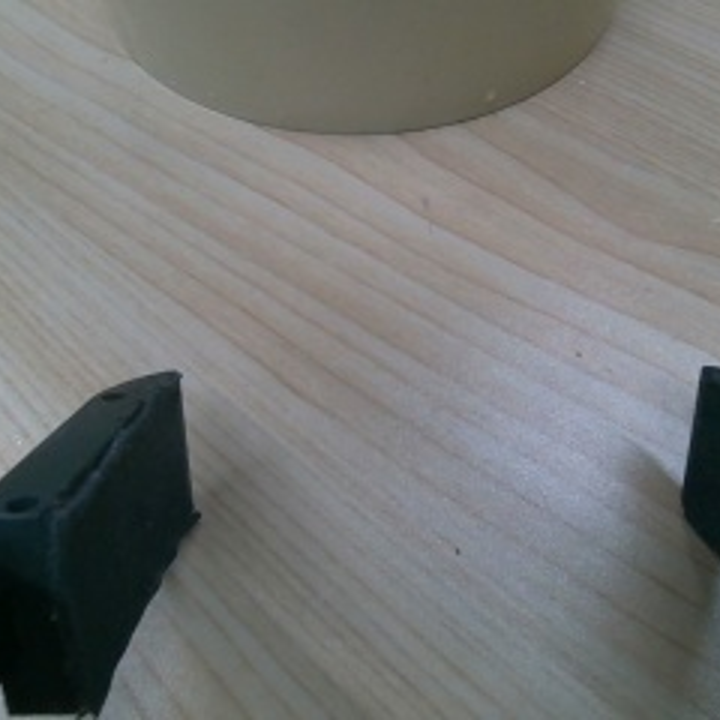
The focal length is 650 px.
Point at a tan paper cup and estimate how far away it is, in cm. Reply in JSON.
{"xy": [328, 67], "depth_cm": 12.9}
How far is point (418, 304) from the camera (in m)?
0.12
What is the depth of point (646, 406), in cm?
11.0
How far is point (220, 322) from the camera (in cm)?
11.8
